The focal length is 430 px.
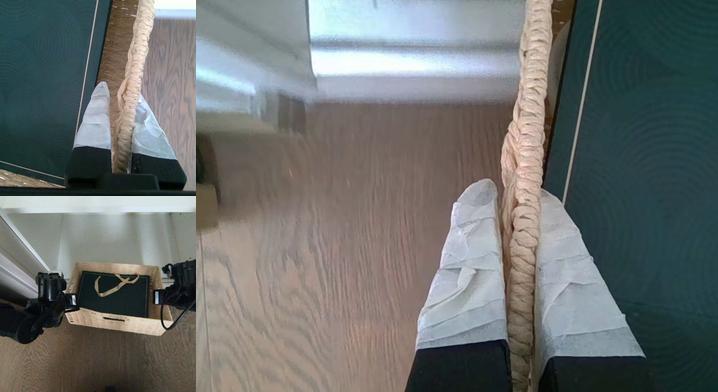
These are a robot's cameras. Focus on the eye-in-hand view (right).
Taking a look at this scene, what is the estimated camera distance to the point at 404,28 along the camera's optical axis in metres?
0.352

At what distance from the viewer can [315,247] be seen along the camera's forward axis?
433mm

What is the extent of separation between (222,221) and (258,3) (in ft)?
0.692

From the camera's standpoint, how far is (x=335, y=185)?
1.414 ft

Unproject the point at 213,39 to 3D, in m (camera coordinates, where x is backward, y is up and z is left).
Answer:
(-0.296, 0.106, 0.165)

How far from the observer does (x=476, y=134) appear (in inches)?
17.09

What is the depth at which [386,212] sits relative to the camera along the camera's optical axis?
43.5 centimetres

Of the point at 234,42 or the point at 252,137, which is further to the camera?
the point at 252,137

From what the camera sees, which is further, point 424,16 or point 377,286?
point 377,286

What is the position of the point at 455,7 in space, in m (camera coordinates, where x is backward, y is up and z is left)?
(-0.350, 0.153, 0.001)

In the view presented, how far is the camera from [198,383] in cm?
43.1

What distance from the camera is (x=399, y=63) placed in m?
0.359

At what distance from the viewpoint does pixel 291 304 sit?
0.435m

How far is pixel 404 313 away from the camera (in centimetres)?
44.1

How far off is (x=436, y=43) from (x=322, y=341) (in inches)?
12.35

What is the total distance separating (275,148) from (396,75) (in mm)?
149

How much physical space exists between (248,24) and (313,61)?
5.3cm

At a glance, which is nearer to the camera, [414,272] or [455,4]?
[455,4]

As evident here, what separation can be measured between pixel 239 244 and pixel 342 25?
0.240m

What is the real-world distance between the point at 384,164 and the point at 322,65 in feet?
0.372

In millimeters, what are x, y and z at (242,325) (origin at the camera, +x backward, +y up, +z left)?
(-433, -133, 221)
